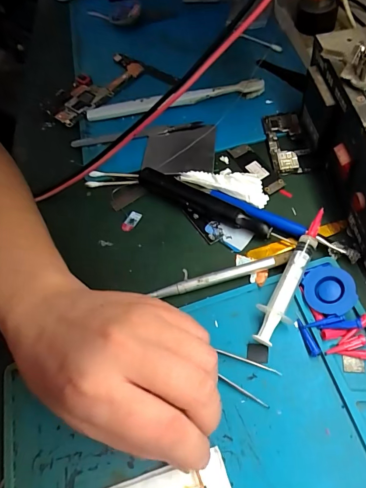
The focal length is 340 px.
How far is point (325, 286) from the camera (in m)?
0.24
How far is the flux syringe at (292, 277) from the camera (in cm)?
24.8
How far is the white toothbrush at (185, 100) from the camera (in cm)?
35.7
